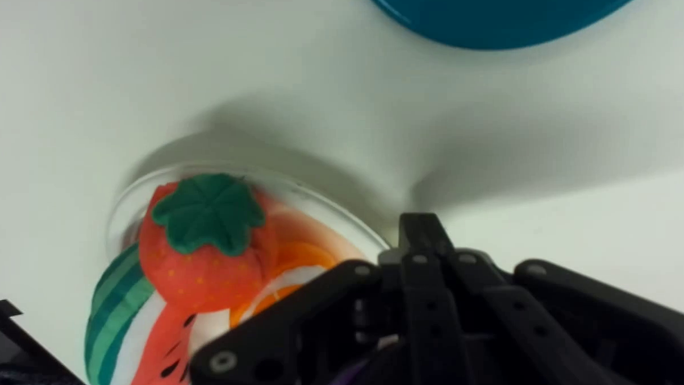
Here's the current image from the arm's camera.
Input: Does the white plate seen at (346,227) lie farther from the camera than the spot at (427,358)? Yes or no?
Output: Yes
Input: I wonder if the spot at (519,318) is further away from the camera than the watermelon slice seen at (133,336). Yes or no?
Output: No
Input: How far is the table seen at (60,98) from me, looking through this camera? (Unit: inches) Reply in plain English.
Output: The distance between the lens and the table seen at (60,98) is 7.6 in.
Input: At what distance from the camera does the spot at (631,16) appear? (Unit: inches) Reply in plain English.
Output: The spot at (631,16) has a depth from the camera of 4.9 in.
